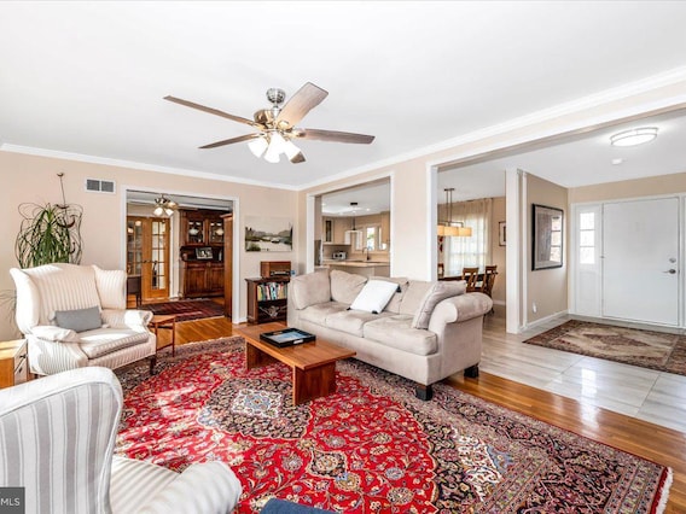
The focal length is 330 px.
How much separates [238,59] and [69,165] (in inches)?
137

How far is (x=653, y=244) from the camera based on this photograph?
582cm

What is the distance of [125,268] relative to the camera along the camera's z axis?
4.48 metres

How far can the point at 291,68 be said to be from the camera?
7.44 feet

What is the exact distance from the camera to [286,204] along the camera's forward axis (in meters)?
6.23

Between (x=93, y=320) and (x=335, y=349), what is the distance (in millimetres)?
2379

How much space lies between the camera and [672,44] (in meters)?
2.13

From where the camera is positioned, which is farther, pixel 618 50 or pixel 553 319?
pixel 553 319

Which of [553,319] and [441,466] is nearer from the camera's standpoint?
[441,466]

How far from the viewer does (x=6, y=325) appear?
3.67 metres

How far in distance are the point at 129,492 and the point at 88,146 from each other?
4249mm

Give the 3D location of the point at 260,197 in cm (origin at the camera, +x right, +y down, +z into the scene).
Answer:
(-150, -108, 586)

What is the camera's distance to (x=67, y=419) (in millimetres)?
644

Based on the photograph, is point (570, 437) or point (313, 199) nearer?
point (570, 437)

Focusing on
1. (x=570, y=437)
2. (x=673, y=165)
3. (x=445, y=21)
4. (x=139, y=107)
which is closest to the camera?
(x=445, y=21)

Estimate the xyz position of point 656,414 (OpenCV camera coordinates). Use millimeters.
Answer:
(2418, 1220, 2658)

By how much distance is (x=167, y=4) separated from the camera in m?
1.65

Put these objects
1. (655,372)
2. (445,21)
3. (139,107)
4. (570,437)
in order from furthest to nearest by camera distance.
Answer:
(655,372) → (139,107) → (570,437) → (445,21)

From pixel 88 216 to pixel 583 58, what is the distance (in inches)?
213

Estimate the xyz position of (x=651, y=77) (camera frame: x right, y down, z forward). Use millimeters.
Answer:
(2245, -1310, 2505)

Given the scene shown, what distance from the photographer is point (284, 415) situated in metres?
2.44

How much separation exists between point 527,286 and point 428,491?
170 inches

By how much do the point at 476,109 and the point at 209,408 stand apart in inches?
133
